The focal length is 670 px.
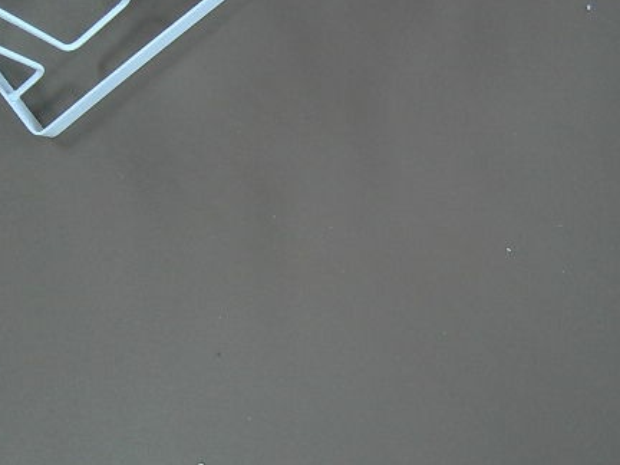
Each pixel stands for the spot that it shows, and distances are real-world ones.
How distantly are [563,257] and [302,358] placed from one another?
0.149 meters

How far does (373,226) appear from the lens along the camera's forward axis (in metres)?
0.354

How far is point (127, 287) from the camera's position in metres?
0.374

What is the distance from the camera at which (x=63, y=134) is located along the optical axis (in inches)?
14.69

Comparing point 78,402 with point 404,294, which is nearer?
point 404,294

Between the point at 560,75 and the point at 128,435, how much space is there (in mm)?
302

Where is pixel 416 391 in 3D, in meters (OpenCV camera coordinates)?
(0.057, 0.085, 0.356)

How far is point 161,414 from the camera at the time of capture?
1.231ft

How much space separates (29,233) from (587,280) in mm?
301

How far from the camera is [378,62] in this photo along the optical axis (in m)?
0.348

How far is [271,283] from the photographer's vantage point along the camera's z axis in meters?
0.363

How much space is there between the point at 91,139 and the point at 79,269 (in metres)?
0.071

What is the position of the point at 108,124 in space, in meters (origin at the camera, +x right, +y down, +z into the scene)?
(-0.108, -0.059, 0.370)

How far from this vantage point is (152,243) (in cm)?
37.0

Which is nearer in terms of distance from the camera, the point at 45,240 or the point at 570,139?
the point at 570,139

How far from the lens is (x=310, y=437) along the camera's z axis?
0.365m

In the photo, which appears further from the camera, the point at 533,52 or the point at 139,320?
the point at 139,320

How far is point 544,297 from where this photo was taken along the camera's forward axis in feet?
1.128

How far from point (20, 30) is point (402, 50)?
0.681 feet

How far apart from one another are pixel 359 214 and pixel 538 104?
4.35 inches

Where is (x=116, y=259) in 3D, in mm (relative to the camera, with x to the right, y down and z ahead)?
(-104, 14, 373)
